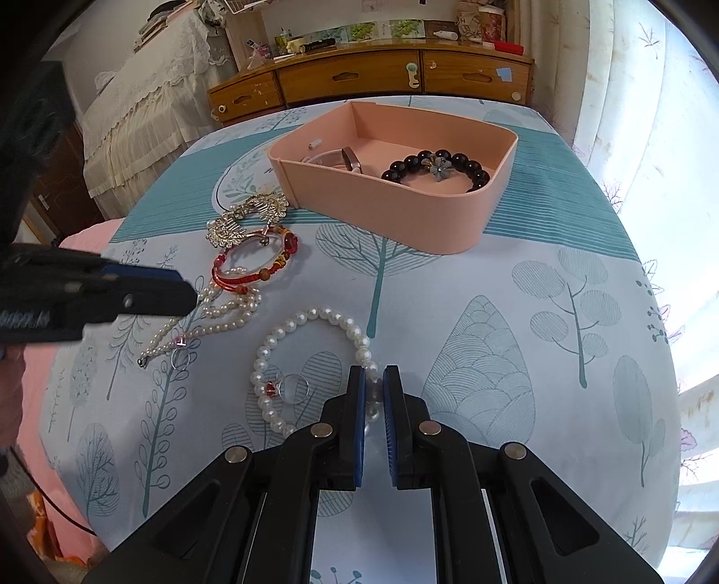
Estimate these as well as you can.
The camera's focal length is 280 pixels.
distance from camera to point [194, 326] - 16.5 centimetres
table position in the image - [561, 323]
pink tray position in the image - [454, 224]
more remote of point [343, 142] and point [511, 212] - Point [343, 142]
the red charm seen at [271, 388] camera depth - 13.2 centimetres
